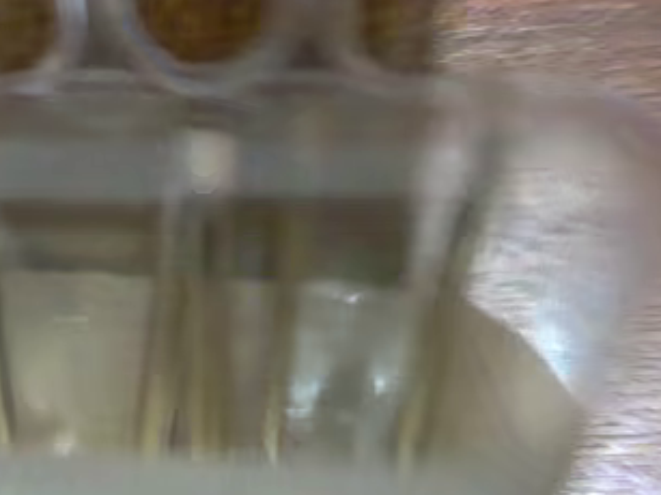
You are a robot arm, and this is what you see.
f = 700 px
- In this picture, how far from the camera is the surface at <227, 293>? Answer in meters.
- 0.084 m
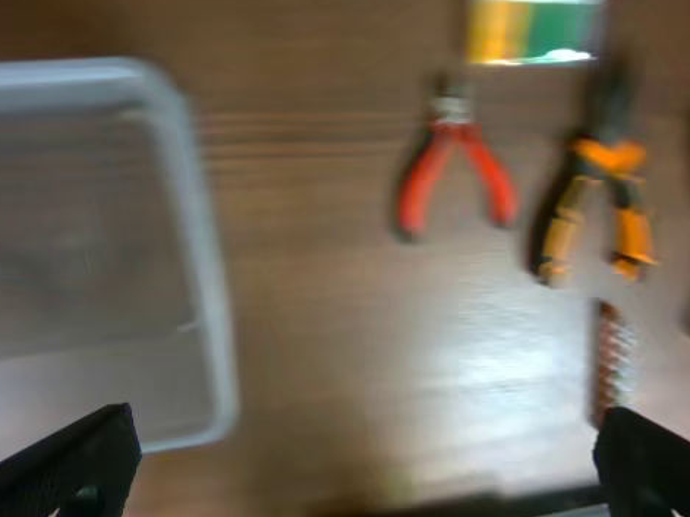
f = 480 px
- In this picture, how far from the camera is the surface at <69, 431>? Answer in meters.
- 0.080 m
